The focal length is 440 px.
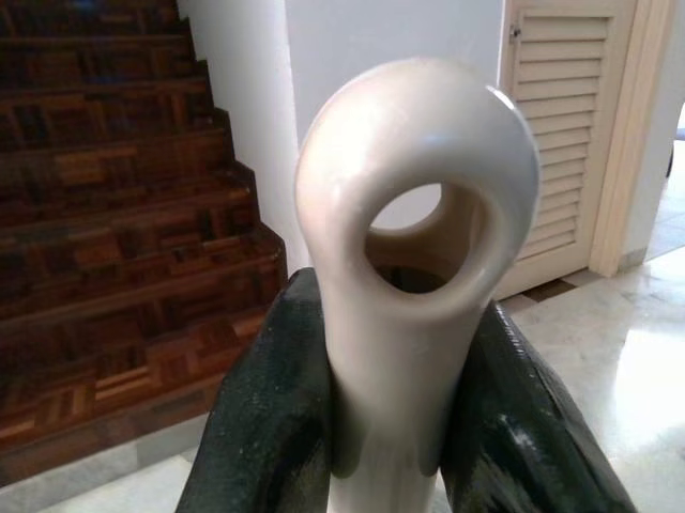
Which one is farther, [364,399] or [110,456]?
[110,456]

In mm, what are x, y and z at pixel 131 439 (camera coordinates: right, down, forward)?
(-441, 384, 886)

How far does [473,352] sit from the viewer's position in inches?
2.65

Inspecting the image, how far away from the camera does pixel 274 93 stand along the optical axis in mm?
885

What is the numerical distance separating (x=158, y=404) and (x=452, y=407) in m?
0.955

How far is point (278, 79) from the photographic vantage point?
0.842m

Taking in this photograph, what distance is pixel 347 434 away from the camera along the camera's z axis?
69 millimetres

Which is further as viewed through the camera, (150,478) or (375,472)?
(150,478)

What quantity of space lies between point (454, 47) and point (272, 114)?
414 millimetres

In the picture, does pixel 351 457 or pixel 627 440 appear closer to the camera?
pixel 351 457

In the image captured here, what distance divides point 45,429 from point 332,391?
101.5 cm

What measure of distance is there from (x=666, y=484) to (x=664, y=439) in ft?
0.374

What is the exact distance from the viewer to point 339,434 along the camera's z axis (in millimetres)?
70

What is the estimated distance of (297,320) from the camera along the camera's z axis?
0.063 m

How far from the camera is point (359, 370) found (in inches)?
2.38

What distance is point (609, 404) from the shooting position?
3.310 ft

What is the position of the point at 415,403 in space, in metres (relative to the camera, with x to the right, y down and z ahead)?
(0.010, 0.022, 0.062)
